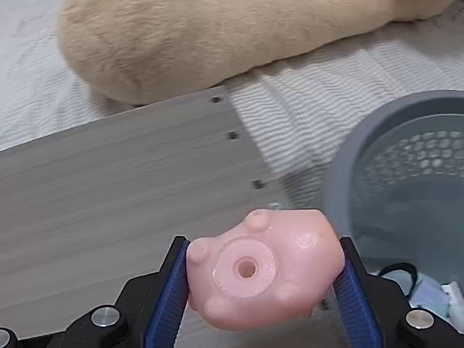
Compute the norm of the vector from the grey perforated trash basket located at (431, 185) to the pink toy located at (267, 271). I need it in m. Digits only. 0.300
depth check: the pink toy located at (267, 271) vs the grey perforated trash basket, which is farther grey perforated trash basket
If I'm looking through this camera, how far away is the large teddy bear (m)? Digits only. 0.353
